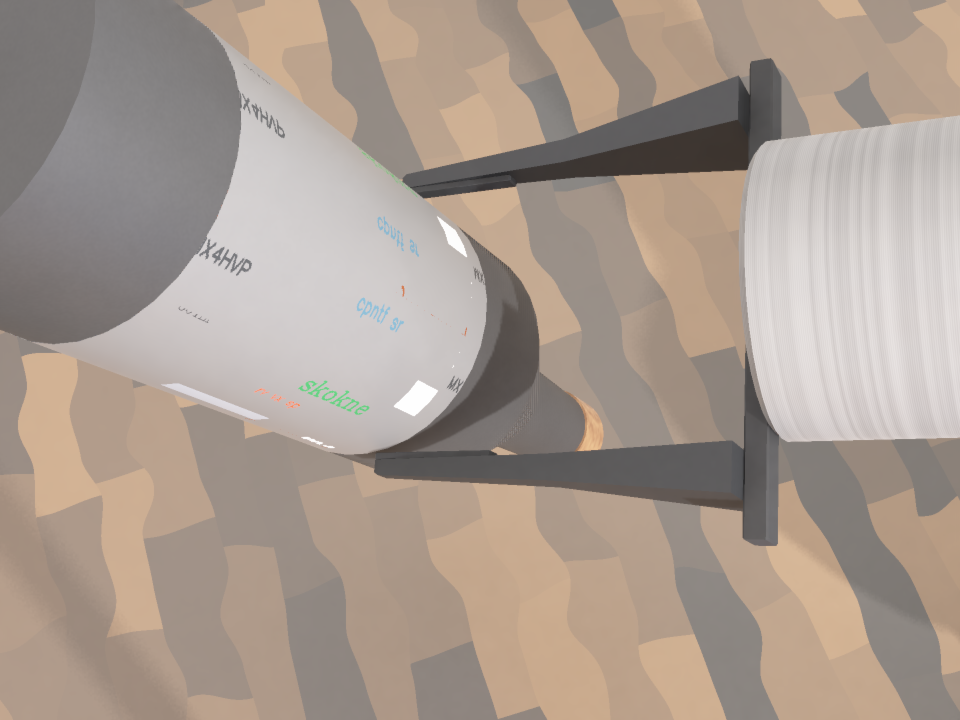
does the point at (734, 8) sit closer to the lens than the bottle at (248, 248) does No
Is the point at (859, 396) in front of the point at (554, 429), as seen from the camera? Yes
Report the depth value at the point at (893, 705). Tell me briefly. Its depth is about 520 mm.
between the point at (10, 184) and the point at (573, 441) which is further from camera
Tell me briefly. Looks like the point at (573, 441).
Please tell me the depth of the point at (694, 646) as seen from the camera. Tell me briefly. That's 534 mm.
